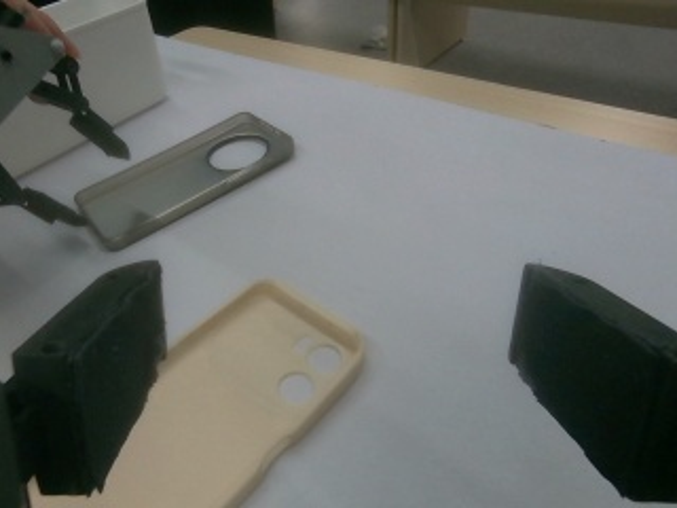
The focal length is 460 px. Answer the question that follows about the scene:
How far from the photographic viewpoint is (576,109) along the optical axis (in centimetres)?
43.0

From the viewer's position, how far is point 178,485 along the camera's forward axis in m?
0.19

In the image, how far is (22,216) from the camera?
1.099ft

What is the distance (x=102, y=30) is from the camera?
37.8cm

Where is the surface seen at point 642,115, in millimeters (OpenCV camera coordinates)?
(256, -118, 413)

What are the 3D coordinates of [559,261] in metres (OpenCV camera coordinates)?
(0.125, 0.004, 0.273)

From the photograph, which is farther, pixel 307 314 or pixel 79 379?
pixel 307 314

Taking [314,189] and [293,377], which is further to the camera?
[314,189]

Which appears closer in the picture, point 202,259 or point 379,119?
point 202,259

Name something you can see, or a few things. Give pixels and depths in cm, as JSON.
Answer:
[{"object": "matte cream case", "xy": [240, 413], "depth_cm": 21.3}]

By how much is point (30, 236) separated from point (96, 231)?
5.3 cm

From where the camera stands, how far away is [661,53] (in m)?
1.97

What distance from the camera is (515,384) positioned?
219 mm

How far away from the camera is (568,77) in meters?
1.89

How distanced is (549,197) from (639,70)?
78.13 inches

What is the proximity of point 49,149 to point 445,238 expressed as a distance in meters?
0.34

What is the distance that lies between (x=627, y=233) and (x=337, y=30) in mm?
2493

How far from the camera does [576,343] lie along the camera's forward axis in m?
0.08
